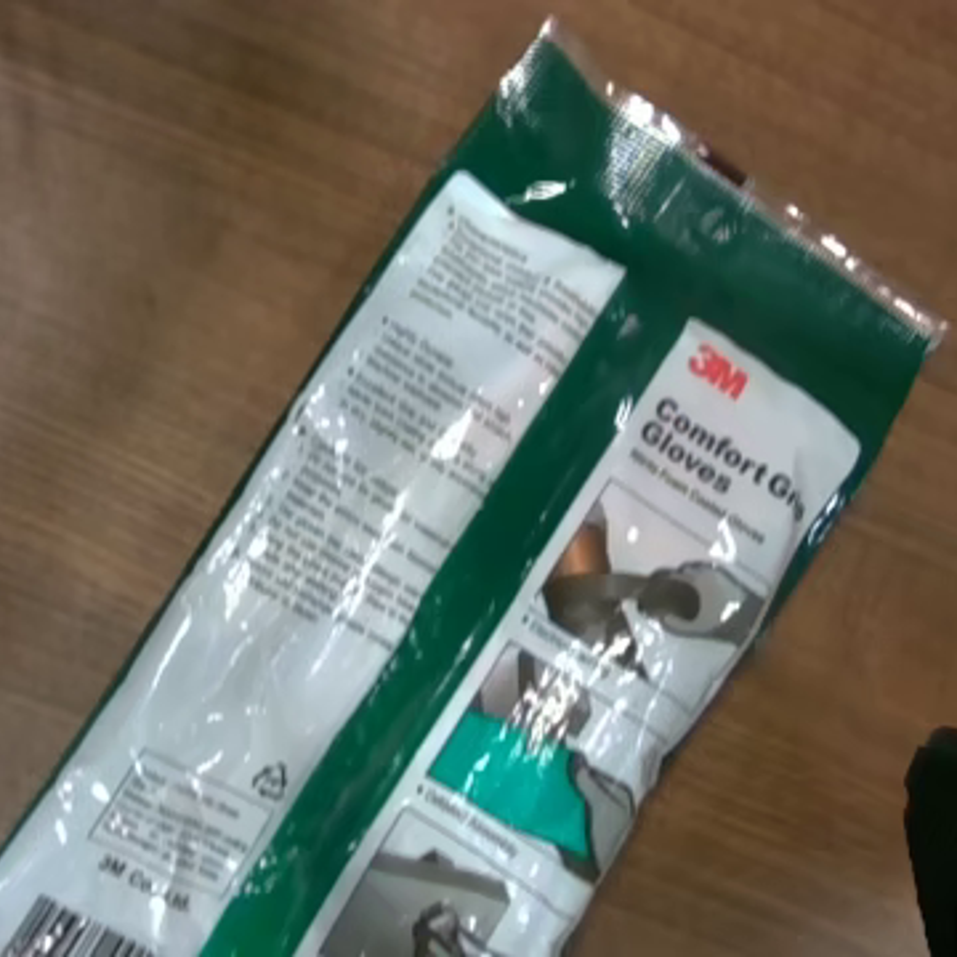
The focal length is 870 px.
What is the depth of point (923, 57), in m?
0.254
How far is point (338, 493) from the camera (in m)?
0.208
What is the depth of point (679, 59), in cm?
24.3
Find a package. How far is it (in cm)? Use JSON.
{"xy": [559, 469], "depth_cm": 22.1}
